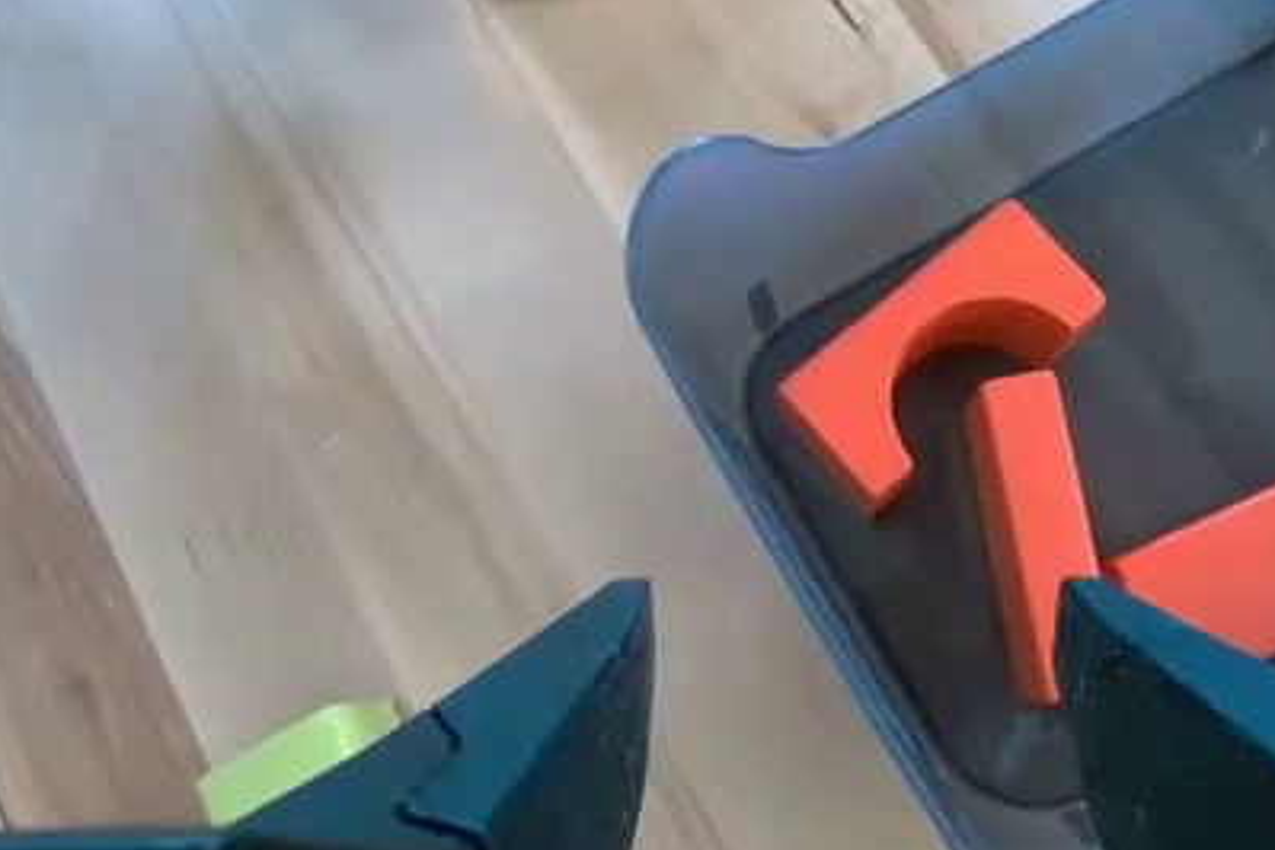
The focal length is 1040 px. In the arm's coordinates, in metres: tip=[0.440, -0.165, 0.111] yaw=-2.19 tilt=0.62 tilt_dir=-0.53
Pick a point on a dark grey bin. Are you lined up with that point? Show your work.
Dark grey bin: pixel (685, 222)
Where the gripper would land if lowered straight down: (850, 671)
Offset right in the image ≈ -0.026 m
Offset up in the image ≈ 0.065 m
Image right, in the arm's axes = (cos(yaw), sin(yaw)) = (cos(-2.19), sin(-2.19)) = (-0.580, -0.814)
Image up, in the arm's axes = (-sin(yaw), cos(yaw)) = (0.814, -0.580)
Move = offset right × image right + offset up × image up = -0.026 × (-0.580, -0.814) + 0.065 × (0.814, -0.580) = (0.068, -0.017) m
Target = tip + move = (0.440, -0.165) + (0.068, -0.017) = (0.508, -0.182) m
Distance to move = √(0.068² + (-0.017)²) = 0.070 m
Lined up (within 0.02 m)? 0.070 ≥ 0.02, so no
